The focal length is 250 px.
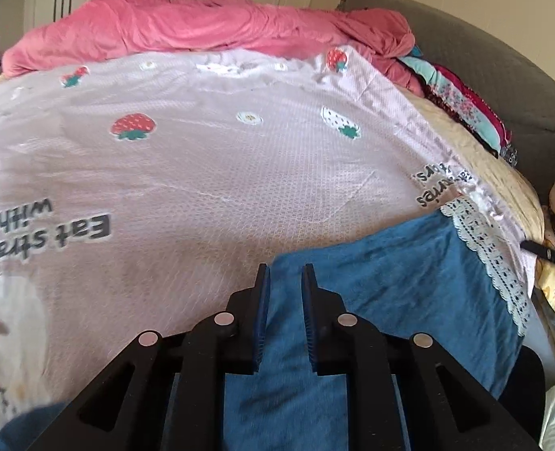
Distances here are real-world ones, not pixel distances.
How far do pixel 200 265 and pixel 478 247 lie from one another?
0.294 meters

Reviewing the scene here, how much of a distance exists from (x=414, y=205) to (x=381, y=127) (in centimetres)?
17.8

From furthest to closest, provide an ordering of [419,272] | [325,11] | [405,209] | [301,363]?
[325,11], [405,209], [419,272], [301,363]

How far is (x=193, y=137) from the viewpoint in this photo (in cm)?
25.1

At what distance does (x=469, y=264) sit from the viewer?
0.204 m

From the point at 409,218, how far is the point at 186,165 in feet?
0.812

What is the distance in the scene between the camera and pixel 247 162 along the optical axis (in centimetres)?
24.5

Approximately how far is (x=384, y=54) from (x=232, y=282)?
111.2 cm

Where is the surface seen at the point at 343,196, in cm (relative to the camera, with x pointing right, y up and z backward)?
(6.9, 3.0, -25.2)

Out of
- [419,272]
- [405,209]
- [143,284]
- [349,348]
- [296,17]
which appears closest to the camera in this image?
[349,348]

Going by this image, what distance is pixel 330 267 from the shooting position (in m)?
0.167

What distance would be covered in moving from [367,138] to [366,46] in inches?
31.35

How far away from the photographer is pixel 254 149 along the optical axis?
263 mm

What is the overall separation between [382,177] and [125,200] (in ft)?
0.958

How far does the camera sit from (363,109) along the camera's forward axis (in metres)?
0.422

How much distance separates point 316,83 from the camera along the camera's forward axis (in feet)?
1.481

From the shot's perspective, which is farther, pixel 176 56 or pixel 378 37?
pixel 378 37

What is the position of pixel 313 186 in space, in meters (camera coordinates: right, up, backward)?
(0.037, 0.040, -0.250)

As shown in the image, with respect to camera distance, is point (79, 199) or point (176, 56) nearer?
point (79, 199)

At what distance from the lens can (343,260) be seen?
0.175m

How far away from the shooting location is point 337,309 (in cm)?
8.4

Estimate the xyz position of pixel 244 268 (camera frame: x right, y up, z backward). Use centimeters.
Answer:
(-2.4, -3.1, -17.4)

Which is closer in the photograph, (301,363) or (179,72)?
(301,363)
